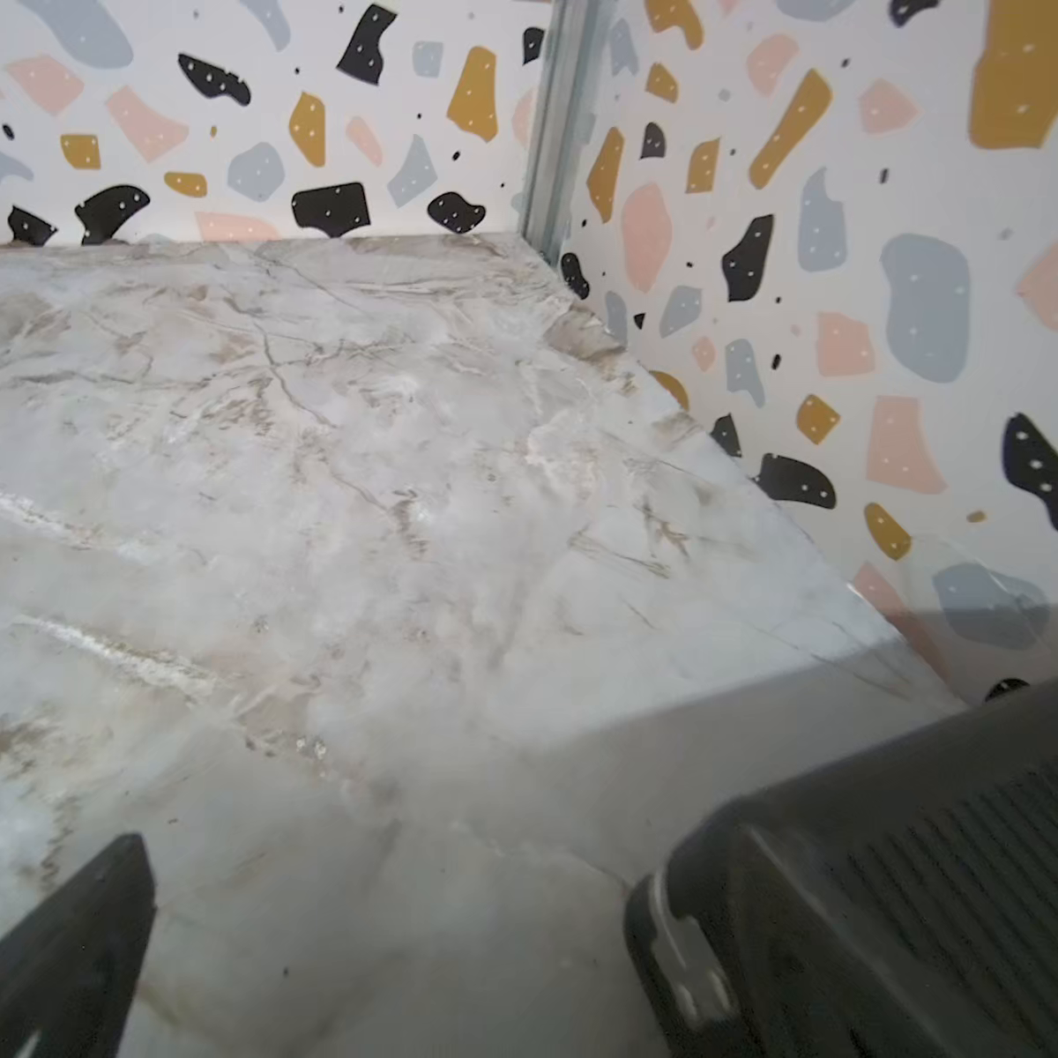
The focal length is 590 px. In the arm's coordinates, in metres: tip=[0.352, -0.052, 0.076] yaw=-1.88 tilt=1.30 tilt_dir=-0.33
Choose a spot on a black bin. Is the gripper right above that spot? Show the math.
Black bin: at (1032, 824)
Where the gripper would land: (425, 975)
Error right in the picture ≈ 0.105 m
Error up in the picture ≈ 0.010 m
Picture right, in the arm's axes = (cos(yaw), sin(yaw)) = (cos(-1.88), sin(-1.88)) = (-0.304, -0.953)
Picture up, in the arm's axes = (-sin(yaw), cos(yaw)) = (0.953, -0.304)
Move = error right × picture right + error up × picture up = 0.105 × (-0.304, -0.953) + 0.010 × (0.953, -0.304) = (-0.022, -0.103) m
Goal = tip + move = (0.352, -0.052) + (-0.022, -0.103) = (0.330, -0.155) m
Distance to move = √((-0.022)² + (-0.103)²) = 0.105 m
Lined up (within 0.02 m)? 0.105 ≥ 0.02, so no
